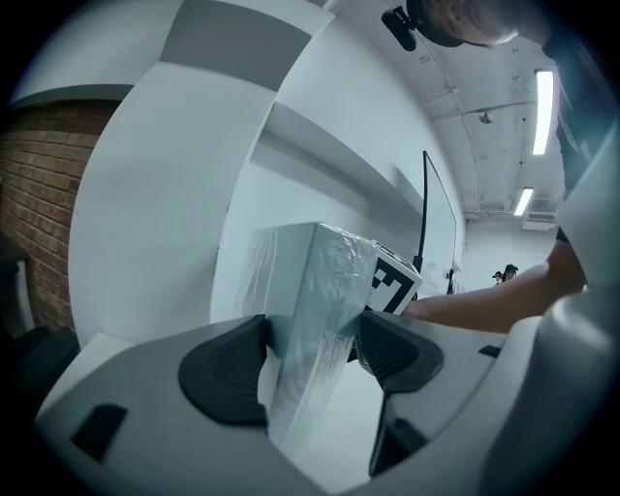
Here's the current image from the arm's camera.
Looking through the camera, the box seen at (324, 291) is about 2.7 inches away.
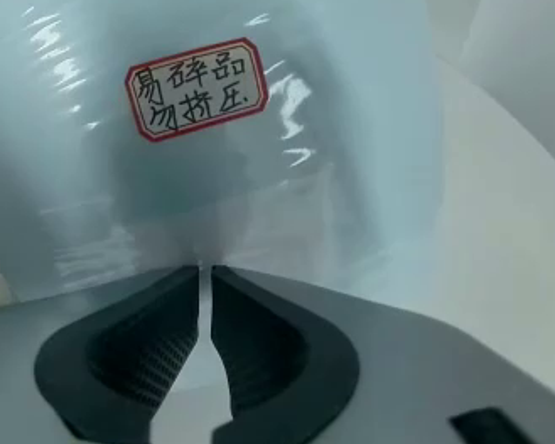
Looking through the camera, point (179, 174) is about 4.0 inches away.
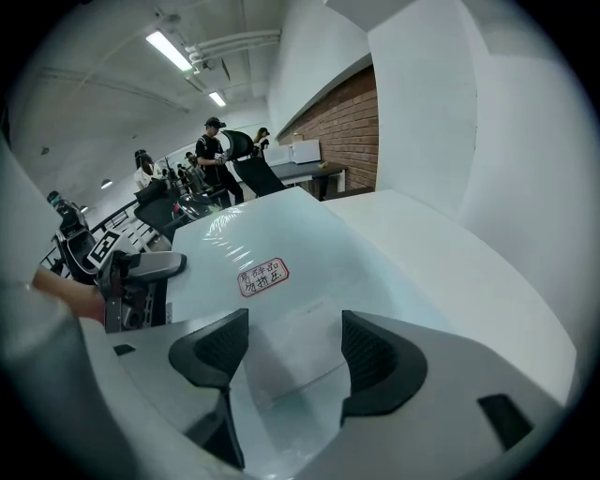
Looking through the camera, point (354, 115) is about 31.4 inches away.
